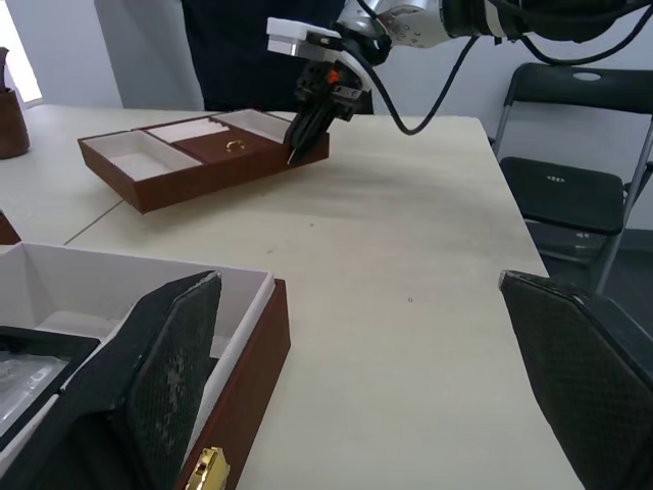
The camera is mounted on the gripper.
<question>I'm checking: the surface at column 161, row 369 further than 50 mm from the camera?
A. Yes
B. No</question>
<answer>A</answer>
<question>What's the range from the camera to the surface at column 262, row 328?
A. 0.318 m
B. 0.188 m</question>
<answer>B</answer>
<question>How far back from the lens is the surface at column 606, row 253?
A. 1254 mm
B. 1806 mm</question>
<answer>A</answer>
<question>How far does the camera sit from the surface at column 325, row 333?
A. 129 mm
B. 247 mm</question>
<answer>B</answer>
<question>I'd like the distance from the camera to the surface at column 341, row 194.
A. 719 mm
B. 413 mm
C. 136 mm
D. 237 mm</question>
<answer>B</answer>
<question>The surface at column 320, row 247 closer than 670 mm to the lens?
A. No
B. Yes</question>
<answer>B</answer>
